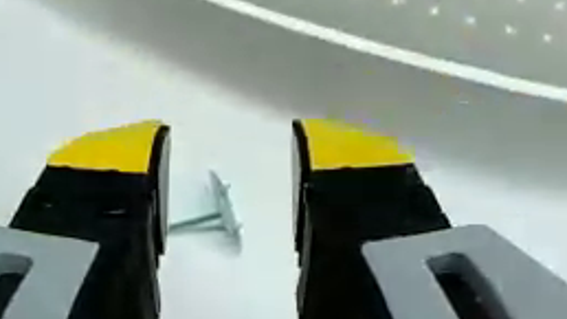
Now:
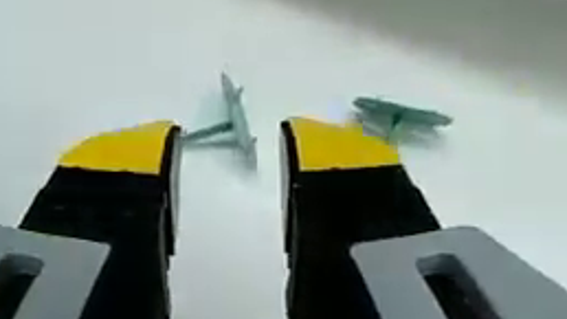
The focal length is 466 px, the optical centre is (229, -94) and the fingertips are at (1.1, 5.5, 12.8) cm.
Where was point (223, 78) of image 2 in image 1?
[211, 175]
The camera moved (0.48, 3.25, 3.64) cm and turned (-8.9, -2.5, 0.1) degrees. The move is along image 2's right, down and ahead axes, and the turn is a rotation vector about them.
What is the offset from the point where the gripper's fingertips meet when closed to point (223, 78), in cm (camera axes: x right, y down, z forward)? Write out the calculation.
In image 1: (211, 175)
Lens distortion: too large to triangulate
Estimated depth ≈ 20.6 cm
Right of the camera ≈ -0.3 cm
Down from the camera ≈ 8.0 cm
Offset = (right, down, depth) - fingertips = (-0.3, 8.0, 20.6) - (1.1, 5.5, 12.8) = (-1.4, 2.5, 7.8) cm
If I closed now, would that point be between the fingertips? no
